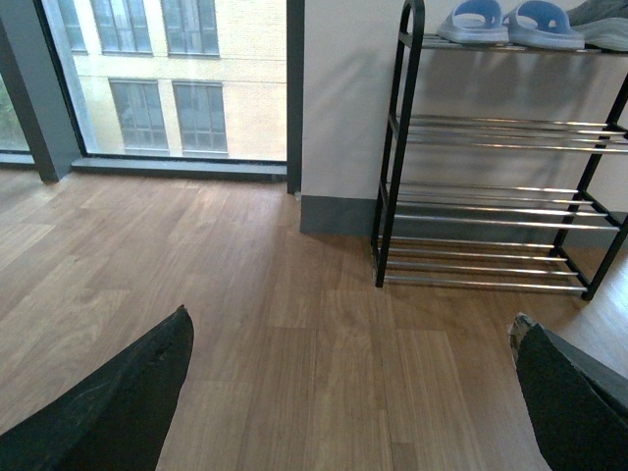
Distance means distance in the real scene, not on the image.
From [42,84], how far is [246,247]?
3.258ft

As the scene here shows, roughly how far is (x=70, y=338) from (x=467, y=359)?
760mm

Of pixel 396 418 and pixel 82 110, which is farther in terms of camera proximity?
pixel 82 110

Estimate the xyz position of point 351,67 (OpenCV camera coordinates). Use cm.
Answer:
(9.2, -41.0, 92.0)

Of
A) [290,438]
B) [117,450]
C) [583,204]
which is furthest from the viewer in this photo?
[583,204]

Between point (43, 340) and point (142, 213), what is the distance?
530mm

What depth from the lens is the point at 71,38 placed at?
4.518 feet

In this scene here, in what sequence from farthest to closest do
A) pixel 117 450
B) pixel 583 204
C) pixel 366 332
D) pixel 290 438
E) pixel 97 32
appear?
pixel 97 32
pixel 583 204
pixel 366 332
pixel 290 438
pixel 117 450

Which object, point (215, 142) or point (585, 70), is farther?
point (215, 142)

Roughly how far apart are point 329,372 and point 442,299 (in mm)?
321

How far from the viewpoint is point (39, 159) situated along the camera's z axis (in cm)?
140.3

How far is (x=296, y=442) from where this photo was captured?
0.588 m

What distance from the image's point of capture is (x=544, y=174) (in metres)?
1.003

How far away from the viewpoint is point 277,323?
797 mm

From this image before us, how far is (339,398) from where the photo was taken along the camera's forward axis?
25.55 inches

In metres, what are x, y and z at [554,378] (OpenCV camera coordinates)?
(0.051, 0.029, 0.081)

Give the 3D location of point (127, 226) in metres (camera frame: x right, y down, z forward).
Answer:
(-0.541, -0.044, 1.135)

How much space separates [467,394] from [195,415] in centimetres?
45.2

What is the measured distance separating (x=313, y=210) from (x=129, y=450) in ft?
3.419

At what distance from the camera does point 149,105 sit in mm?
1477

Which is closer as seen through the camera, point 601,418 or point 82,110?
point 601,418

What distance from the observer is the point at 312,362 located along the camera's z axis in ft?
2.345

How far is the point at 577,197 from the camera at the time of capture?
3.311 feet
